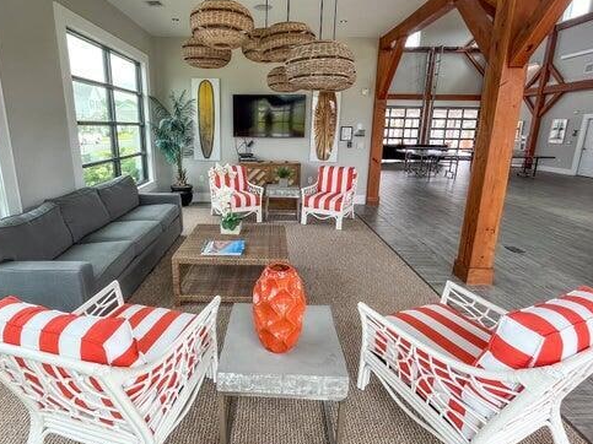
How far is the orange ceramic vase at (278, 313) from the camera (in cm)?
130.3
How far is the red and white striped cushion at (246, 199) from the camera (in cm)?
451.6
